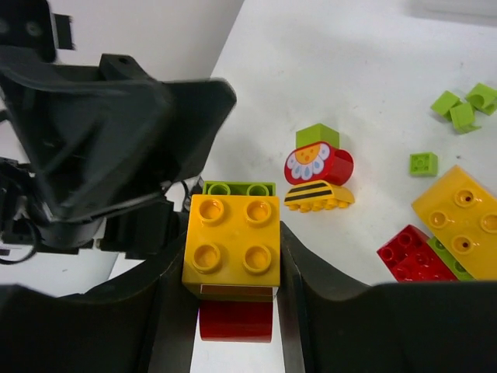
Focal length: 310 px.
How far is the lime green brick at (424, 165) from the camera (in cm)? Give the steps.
Physical size ~ 1.8 cm
Edge pixels: (424, 152), (424, 176)
Size in the image = 176 - 152 = 24 px
Distance from the camera = focal length * physical size / size in the image = 310 * 1.8 / 24 = 23.2 cm
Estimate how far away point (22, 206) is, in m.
0.235
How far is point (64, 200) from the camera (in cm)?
14.5
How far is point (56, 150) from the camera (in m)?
0.155
